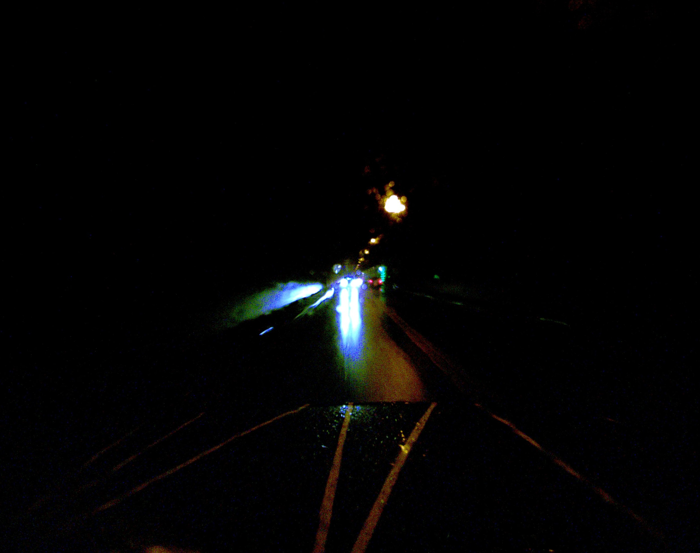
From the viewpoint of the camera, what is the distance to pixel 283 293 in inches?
494

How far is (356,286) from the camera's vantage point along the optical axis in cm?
3619

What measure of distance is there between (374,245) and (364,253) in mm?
9494

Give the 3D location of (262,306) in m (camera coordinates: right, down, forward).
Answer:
(-3.45, 1.07, 9.54)

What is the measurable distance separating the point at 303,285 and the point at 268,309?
8000 millimetres

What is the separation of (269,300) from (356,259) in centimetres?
4085

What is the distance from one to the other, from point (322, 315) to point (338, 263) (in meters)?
43.3

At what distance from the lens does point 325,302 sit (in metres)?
16.6

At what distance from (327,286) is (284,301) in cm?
2232

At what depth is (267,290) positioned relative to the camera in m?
10.5

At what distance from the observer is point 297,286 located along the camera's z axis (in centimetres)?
1575

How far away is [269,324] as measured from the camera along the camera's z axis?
8303mm

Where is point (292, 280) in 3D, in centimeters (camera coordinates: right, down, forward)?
(-357, 9, 1481)

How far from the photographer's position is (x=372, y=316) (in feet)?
33.2

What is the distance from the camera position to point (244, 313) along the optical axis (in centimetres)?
802

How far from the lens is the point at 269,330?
7.46 meters

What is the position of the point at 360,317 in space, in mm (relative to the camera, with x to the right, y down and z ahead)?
(359, 1570, 10146)
